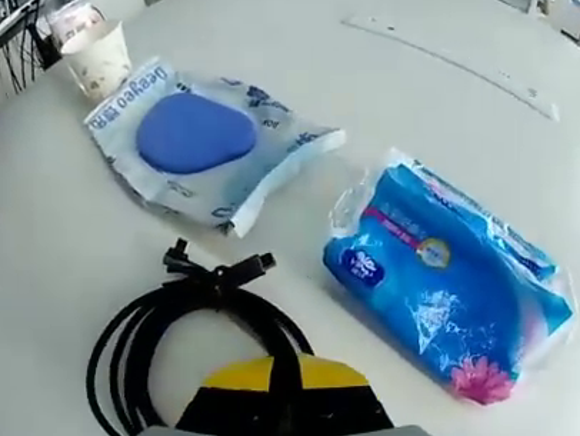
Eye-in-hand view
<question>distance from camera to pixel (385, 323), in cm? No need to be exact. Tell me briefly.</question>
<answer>Pixel (385, 323) is at a depth of 13 cm.</answer>
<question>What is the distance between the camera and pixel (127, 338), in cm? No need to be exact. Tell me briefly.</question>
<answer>Pixel (127, 338) appears at a camera distance of 14 cm.</answer>
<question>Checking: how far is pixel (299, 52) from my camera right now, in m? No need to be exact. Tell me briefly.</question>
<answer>The depth of pixel (299, 52) is 0.29 m.</answer>
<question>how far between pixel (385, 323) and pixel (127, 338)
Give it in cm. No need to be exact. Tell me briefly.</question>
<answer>distance from pixel (385, 323) to pixel (127, 338) is roughly 13 cm</answer>
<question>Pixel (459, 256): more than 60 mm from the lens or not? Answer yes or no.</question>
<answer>yes</answer>
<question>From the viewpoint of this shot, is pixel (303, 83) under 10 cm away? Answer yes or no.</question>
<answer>no</answer>
